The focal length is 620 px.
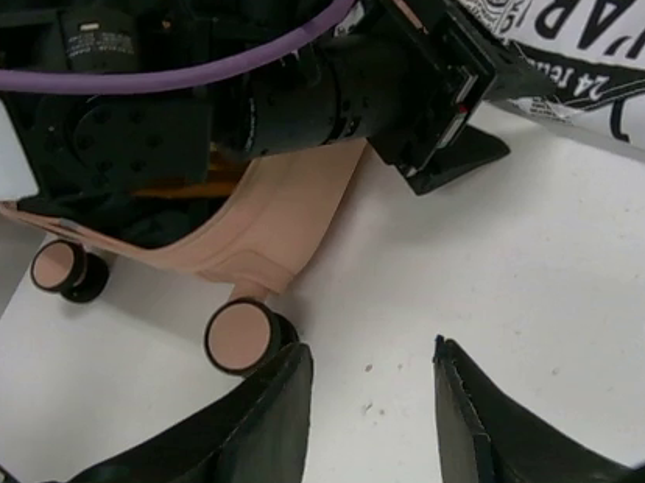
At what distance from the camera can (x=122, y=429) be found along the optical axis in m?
0.545

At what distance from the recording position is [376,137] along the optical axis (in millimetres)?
377

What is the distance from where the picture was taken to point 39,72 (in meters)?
0.242

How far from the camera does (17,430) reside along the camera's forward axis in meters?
0.640

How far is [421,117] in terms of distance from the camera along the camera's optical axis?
35.0cm

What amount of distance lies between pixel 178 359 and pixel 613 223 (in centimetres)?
36.8

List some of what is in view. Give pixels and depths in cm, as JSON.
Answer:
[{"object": "luggage wheel", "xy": [240, 338], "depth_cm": 42.4}]

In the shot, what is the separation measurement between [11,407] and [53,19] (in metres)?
0.510

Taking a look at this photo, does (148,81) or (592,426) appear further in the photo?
(592,426)

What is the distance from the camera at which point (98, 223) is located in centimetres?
62.7

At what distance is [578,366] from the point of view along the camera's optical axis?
13.00 inches

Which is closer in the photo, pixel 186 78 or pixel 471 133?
pixel 186 78

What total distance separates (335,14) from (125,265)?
0.445 meters

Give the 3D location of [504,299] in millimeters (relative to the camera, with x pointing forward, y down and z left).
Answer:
(376, 37, -114)

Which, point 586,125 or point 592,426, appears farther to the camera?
point 586,125

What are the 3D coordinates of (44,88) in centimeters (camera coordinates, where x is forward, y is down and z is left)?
(24.2, -5.6, 10.1)

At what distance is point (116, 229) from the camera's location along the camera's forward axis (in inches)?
24.49

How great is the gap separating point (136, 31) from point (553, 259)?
0.853ft
